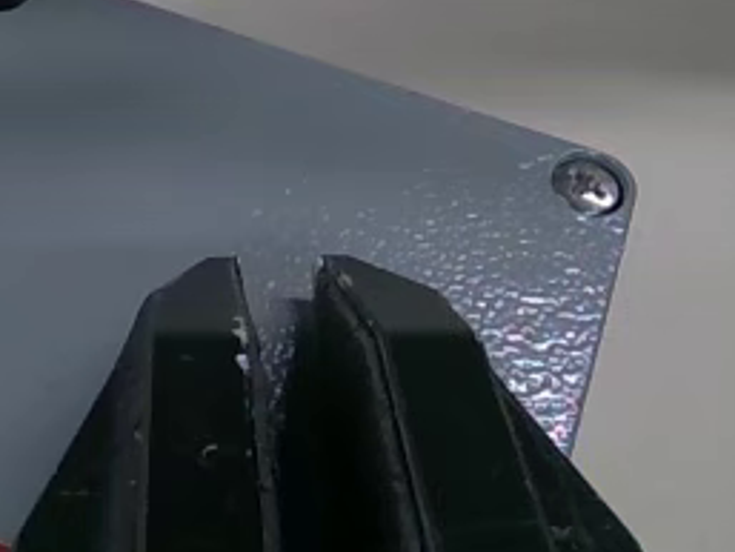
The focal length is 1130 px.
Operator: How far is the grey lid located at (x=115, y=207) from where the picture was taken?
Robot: 10.4 cm, roughly.
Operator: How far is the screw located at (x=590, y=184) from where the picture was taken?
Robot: 11.3 cm, roughly.
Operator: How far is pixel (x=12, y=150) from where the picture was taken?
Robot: 10.5 cm, roughly.
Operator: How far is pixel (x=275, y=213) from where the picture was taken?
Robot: 10.6 cm, roughly.
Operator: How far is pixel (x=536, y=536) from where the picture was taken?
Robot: 6.7 cm, roughly.
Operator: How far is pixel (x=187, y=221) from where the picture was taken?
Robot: 10.4 cm, roughly.
